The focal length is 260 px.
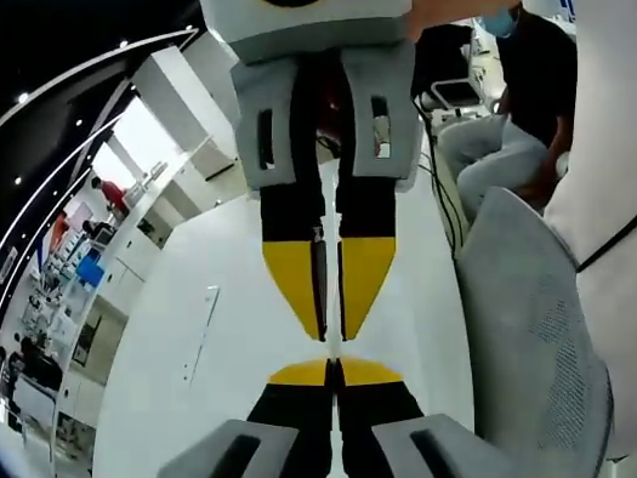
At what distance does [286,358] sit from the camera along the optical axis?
1.396ft

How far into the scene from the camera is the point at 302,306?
0.11 meters

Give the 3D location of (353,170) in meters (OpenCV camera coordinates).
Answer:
(0.013, -0.026, 0.095)

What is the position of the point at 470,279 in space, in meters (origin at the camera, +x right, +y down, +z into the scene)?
(0.234, 0.064, 0.344)

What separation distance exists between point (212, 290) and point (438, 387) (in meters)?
0.61

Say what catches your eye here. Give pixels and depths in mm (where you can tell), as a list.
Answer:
- grey mesh chair (529, 311)
- long white table (197, 311): 646 mm

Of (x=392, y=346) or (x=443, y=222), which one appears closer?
(x=392, y=346)

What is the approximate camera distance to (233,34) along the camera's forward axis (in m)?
0.07

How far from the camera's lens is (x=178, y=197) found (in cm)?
285.4

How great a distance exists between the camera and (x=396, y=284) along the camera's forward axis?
423mm

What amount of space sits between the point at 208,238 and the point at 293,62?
0.92m

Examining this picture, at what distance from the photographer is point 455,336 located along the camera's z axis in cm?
31.3

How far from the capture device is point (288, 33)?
0.223 feet

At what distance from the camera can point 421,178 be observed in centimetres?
56.5

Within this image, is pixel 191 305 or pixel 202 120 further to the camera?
pixel 202 120

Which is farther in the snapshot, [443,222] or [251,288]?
[251,288]

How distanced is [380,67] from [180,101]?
438.2 cm

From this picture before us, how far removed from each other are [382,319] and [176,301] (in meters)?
0.67
